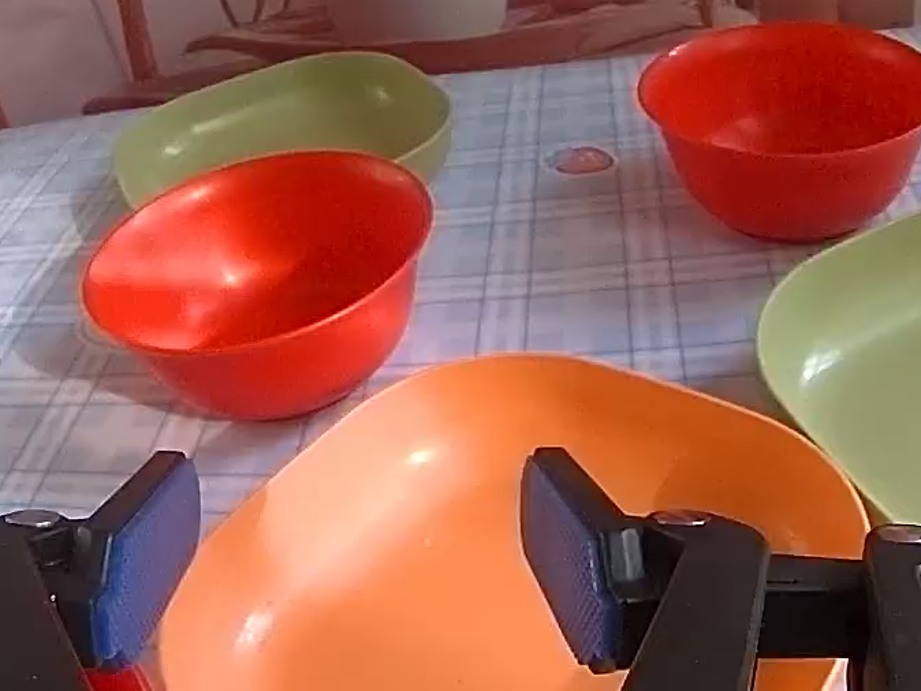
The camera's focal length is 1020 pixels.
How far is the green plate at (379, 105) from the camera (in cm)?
49.2
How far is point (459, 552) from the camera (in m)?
0.262
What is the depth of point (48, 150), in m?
0.581
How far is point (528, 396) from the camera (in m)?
0.282
